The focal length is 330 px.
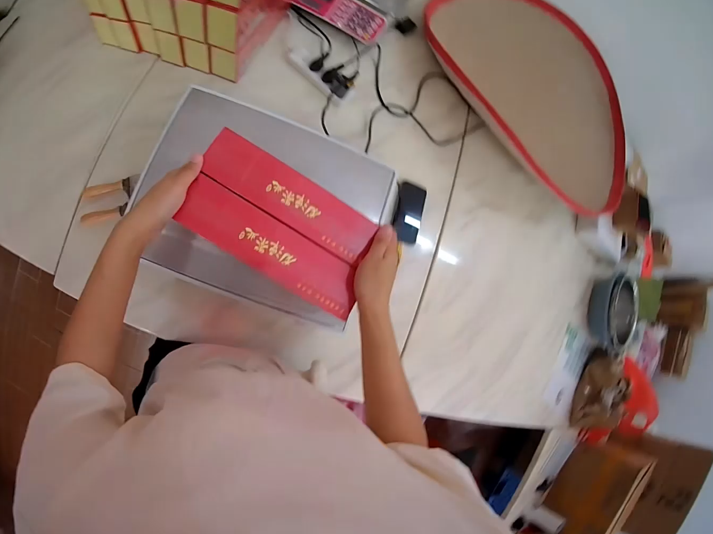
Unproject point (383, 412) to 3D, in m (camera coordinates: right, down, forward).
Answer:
(0.038, 0.186, 0.390)

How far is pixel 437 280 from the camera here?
772mm

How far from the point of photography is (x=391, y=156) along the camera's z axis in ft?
2.349

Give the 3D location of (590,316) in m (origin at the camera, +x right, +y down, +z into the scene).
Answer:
(0.914, 0.195, 1.027)

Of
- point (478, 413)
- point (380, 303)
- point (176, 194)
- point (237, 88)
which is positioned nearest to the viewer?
point (176, 194)

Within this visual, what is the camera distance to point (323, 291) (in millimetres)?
408

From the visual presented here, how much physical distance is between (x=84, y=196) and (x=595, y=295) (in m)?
1.554

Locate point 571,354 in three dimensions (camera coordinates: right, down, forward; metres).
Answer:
(0.794, 0.322, 0.987)

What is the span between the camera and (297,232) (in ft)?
1.302

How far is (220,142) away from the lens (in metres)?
0.355

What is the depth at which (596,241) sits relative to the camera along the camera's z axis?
967mm

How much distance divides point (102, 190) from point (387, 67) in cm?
72.0

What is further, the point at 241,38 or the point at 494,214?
the point at 494,214

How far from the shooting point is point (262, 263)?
15.02 inches

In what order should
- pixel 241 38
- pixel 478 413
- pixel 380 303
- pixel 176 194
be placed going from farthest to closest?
pixel 478 413 > pixel 241 38 > pixel 380 303 > pixel 176 194

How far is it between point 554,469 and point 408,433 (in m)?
1.202

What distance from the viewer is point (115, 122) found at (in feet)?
1.619

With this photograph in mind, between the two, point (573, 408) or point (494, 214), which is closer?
point (494, 214)

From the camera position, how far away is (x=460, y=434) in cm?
162.4

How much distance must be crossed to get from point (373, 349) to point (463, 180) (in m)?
0.576

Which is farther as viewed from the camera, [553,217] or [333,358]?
[553,217]

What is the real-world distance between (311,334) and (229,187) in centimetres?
35.6

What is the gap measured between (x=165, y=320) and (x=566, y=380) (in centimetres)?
128.1
